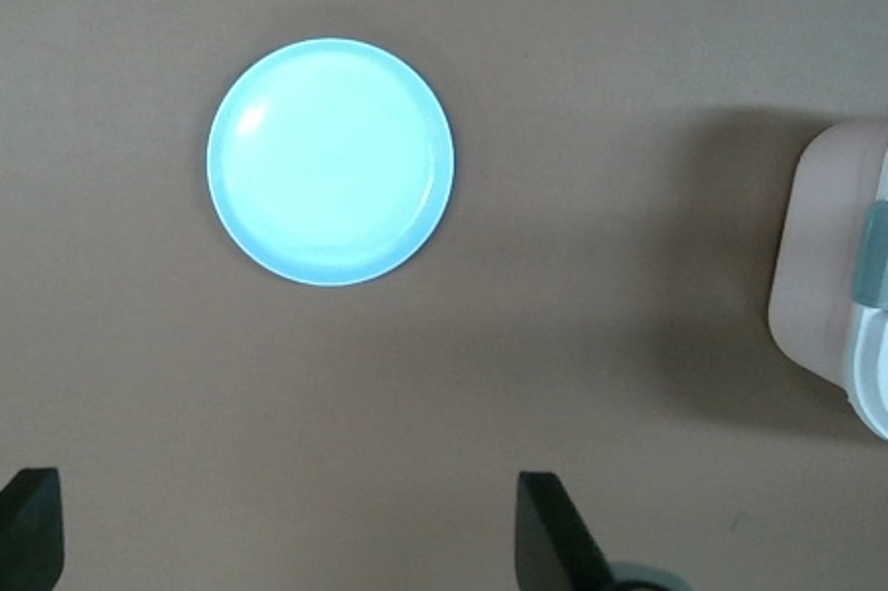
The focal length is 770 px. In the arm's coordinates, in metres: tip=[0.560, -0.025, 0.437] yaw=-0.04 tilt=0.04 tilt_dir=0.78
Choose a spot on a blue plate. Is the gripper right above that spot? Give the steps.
Blue plate: at (327, 146)
Where the gripper would land: (308, 273)
Offset right in the image ≈ 0.017 m
Offset up in the image ≈ 0.097 m
Image right, in the arm's axes = (cos(yaw), sin(yaw)) = (cos(-0.04), sin(-0.04)) = (0.999, -0.040)
Image up, in the arm's axes = (-sin(yaw), cos(yaw)) = (0.040, 0.999)
Move = offset right × image right + offset up × image up = 0.017 × (0.999, -0.040) + 0.097 × (0.040, 0.999) = (0.021, 0.096) m
New position = tip + move = (0.560, -0.025) + (0.021, 0.096) = (0.581, 0.071) m
Distance to move = √(0.021² + 0.096²) = 0.098 m
Lined up (within 0.02 m)? 0.098 ≥ 0.02, so no
